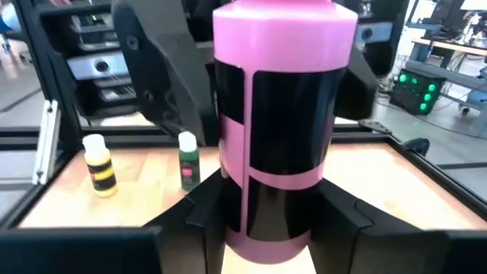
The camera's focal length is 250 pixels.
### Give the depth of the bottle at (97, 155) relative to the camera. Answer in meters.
0.368 meters

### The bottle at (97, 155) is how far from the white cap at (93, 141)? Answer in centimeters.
2.2 centimeters

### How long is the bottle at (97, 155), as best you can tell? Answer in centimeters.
10.5 centimeters

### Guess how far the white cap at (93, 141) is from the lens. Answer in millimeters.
365 millimeters

